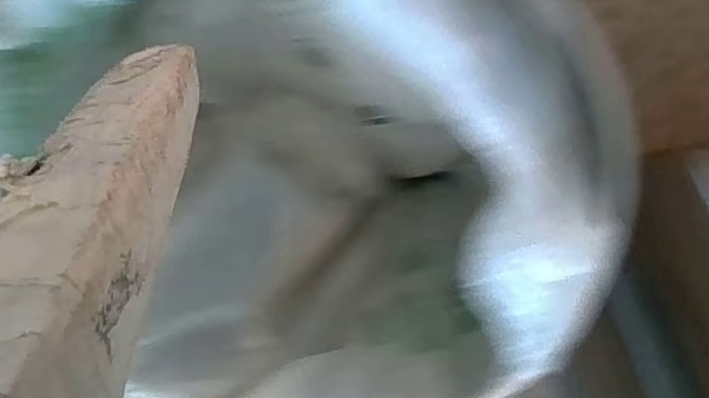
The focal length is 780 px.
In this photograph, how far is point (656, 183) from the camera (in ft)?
1.832

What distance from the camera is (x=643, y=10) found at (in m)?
0.511

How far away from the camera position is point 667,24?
1.692 feet

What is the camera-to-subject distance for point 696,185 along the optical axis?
1.790ft

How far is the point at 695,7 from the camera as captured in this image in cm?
50.7

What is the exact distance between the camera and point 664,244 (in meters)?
0.521

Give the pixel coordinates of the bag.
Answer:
(333, 161)
